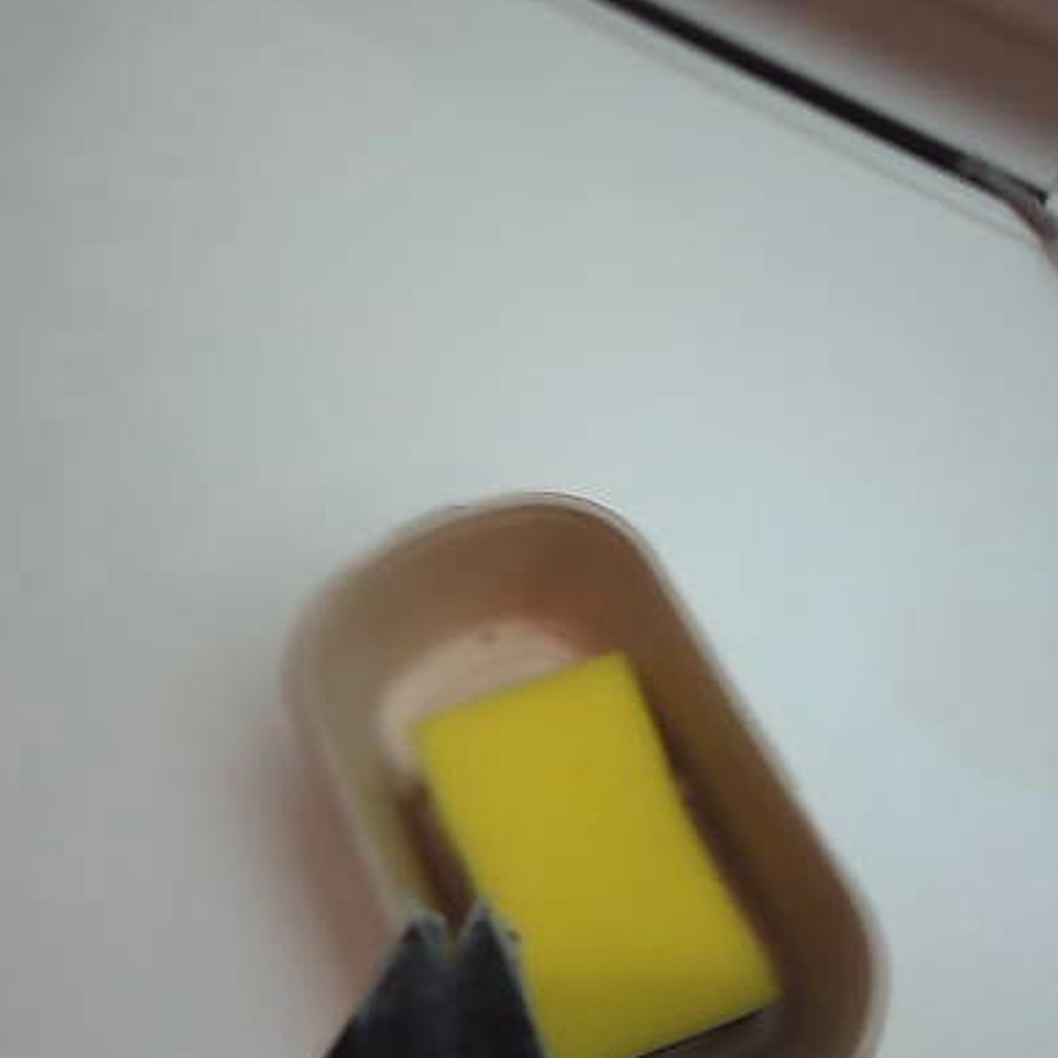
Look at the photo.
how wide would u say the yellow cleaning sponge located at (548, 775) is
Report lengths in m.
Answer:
~0.056 metres
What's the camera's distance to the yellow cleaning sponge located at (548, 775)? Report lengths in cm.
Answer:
~34.1 centimetres
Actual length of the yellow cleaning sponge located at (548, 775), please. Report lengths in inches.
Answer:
~3.9 inches
